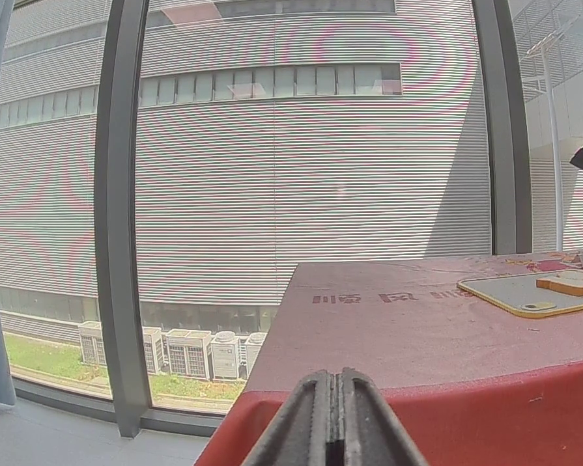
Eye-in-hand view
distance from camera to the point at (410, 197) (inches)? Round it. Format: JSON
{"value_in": 46}
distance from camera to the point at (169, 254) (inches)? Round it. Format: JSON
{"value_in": 50}
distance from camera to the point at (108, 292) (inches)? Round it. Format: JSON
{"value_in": 45}
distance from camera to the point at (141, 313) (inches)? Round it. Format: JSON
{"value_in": 51}
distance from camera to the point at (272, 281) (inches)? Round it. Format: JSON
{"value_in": 48}
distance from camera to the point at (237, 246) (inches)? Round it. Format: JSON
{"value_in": 49}
